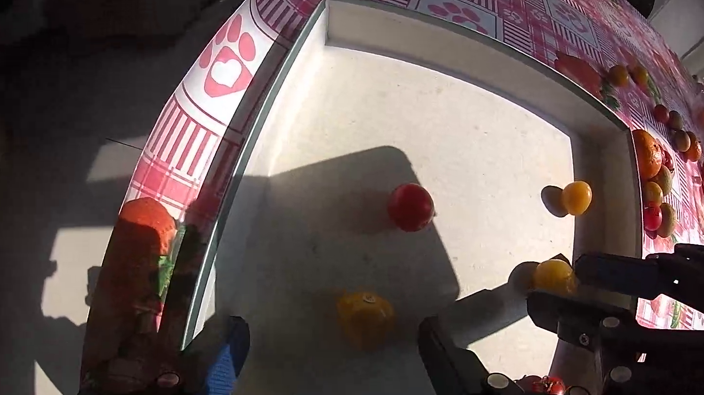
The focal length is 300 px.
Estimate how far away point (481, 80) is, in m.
0.148
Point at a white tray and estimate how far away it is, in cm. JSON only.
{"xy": [427, 42], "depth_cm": 13.7}
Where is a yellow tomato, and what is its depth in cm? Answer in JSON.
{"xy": [366, 318], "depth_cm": 11.1}
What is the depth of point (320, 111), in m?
0.147
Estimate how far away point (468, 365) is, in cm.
7.6
